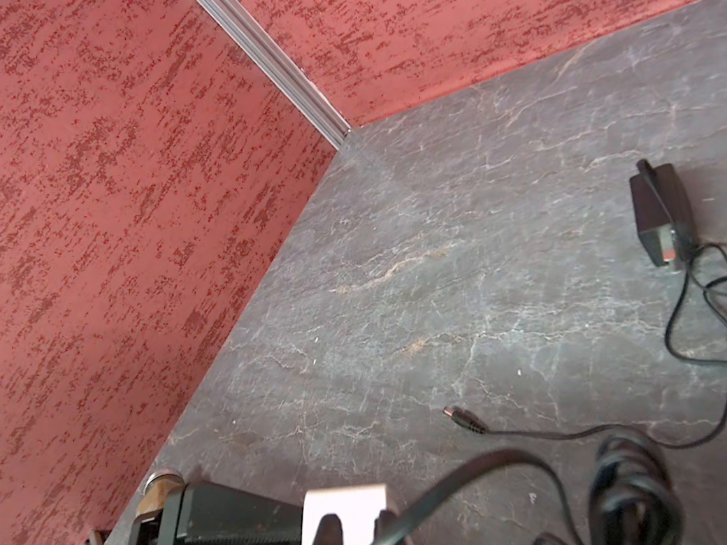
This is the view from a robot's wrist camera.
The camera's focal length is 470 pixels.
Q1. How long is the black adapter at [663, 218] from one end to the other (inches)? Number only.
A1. 2.5

